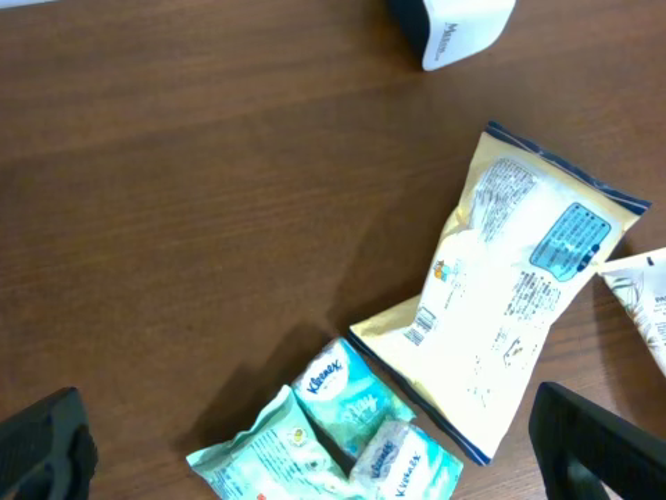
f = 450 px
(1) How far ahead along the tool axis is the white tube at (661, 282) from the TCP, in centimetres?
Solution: Approx. 23.7 cm.
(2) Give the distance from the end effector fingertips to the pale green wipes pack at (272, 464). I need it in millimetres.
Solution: approx 220 mm
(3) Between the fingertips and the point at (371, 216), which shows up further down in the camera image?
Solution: In the camera image, the fingertips appear further down.
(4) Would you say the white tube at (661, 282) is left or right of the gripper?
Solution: Easy: right.
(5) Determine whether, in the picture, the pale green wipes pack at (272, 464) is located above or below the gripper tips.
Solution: In the picture, the pale green wipes pack at (272, 464) is below the gripper tips.
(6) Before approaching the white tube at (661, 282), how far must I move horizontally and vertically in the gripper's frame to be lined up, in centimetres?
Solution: The alignment correction needed for the white tube at (661, 282) in the tool frame is 27.7 cm to the right and 10.6 cm down.
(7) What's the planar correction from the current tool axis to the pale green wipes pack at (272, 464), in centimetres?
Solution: It's 2.5 cm to the left and 17.7 cm down.
